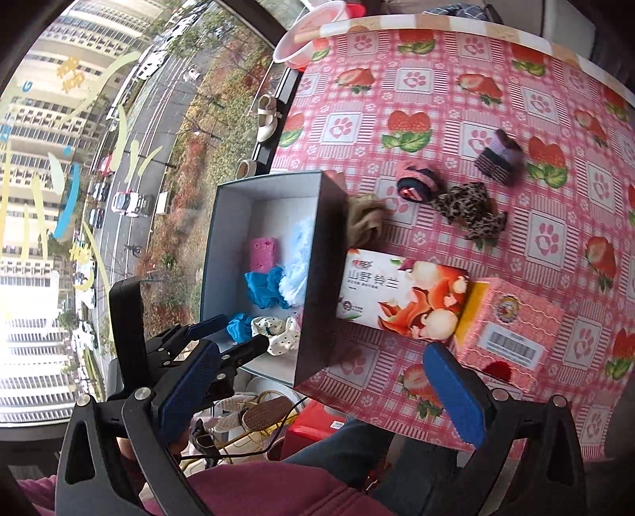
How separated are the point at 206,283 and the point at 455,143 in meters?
0.462

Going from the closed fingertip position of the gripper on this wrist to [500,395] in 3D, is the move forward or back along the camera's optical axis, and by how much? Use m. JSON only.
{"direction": "back", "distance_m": 0.070}

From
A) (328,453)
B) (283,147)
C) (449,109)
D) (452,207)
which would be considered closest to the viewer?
(452,207)

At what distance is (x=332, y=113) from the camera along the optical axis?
0.396 meters

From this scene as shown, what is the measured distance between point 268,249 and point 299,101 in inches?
12.77

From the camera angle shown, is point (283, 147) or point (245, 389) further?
point (245, 389)

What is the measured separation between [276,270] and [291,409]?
83.6 centimetres

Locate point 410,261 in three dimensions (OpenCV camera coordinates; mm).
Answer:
(107, -9, 271)

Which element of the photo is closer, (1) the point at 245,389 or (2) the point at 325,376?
(2) the point at 325,376

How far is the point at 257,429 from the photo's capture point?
0.770m

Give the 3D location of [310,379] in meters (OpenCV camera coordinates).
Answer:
(-0.014, 0.179, 0.372)

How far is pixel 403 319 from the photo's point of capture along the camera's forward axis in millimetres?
268

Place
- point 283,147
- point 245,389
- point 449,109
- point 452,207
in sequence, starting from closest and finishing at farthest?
point 452,207
point 449,109
point 283,147
point 245,389

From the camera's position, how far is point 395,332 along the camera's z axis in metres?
0.276

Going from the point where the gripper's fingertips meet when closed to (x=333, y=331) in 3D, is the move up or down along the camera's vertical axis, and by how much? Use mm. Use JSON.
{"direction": "down", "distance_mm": 60}

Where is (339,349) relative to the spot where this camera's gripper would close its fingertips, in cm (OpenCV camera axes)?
(3.1, 9.0, 24.1)

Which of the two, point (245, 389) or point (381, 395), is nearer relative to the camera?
point (381, 395)

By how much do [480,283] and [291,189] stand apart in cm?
30.4

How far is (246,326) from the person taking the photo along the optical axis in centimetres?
37.0

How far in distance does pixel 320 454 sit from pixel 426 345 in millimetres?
278

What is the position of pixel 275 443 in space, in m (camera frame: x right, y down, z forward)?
(-0.173, 0.679, 0.768)

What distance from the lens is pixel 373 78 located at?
0.357m

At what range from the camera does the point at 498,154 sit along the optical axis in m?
0.227

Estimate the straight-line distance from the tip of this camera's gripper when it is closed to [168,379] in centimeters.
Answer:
8.1

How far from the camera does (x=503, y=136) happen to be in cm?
20.8

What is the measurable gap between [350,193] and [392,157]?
3.62 inches

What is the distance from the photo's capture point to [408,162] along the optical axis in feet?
1.000
